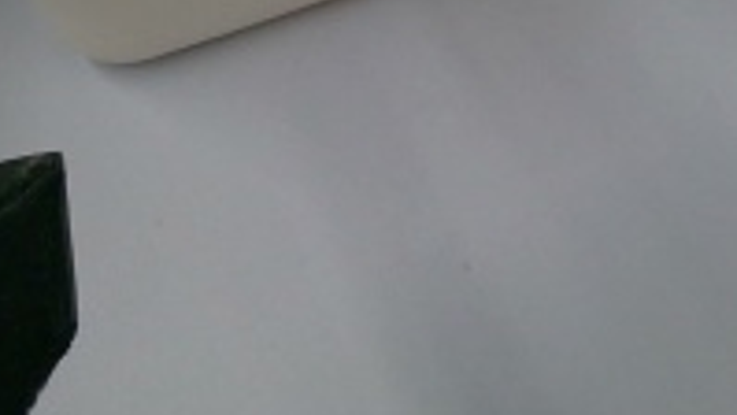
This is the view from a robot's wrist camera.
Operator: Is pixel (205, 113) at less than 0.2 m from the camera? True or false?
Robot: False
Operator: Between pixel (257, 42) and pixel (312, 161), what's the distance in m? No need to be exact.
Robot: 0.06
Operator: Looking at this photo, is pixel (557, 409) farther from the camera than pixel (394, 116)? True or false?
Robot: False
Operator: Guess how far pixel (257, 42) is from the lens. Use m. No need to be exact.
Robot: 0.31
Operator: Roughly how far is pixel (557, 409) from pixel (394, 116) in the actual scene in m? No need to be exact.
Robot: 0.12
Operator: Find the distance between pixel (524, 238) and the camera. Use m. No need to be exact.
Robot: 0.27
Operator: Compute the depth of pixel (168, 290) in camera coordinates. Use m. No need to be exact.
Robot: 0.27
